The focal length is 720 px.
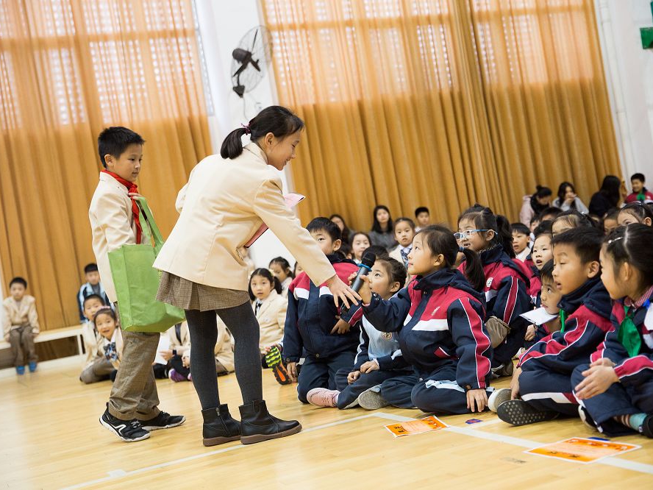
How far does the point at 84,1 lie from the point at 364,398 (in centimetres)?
610

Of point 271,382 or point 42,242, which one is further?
point 42,242

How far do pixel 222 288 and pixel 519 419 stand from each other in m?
1.07

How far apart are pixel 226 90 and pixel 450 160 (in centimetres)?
273

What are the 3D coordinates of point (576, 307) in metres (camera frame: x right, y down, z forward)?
(0.81, 0.20, 2.33)

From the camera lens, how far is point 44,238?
7.34 m

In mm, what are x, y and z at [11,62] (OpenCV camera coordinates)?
(-3148, -1826, 7273)

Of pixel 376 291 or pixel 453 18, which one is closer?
pixel 376 291

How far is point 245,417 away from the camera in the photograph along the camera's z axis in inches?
103

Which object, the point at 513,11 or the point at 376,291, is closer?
the point at 376,291

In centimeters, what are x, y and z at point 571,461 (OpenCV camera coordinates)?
(62, 54, 181)

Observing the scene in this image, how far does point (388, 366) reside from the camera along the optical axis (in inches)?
119

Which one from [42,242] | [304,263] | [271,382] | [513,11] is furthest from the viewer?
[513,11]

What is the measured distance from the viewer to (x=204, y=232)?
8.21 ft

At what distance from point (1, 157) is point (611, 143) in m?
7.00

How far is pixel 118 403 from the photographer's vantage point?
3.05m

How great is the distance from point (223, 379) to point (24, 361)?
3387 mm

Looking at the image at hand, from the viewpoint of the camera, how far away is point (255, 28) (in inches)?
271

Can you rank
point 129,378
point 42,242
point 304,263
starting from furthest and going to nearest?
point 42,242 → point 129,378 → point 304,263

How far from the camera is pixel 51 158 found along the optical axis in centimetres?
737

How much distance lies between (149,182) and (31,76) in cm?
154

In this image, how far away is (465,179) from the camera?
8.58 m

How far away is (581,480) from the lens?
1.66m
